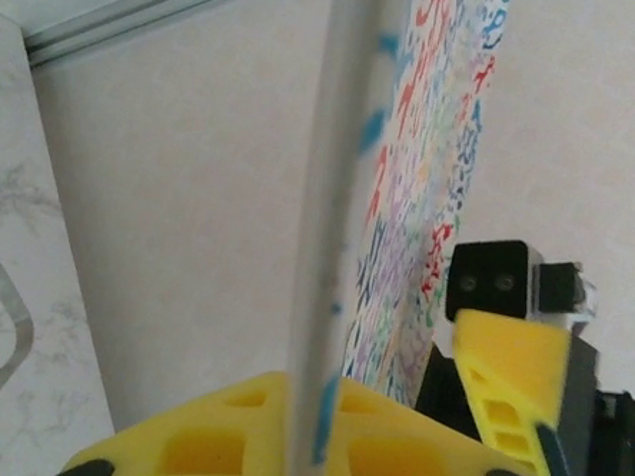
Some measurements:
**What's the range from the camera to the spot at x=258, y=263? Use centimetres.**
65.9 cm or so.

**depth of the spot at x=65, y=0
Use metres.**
Maybe 0.632 m.

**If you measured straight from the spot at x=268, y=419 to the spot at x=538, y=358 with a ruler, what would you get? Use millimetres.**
That's roughly 129 mm.

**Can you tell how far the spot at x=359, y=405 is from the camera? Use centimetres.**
I'd estimate 8.0 cm.

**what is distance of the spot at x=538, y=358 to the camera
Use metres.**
The camera is 0.178 m from the spot at x=538, y=358.

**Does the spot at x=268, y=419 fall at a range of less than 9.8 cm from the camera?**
Yes

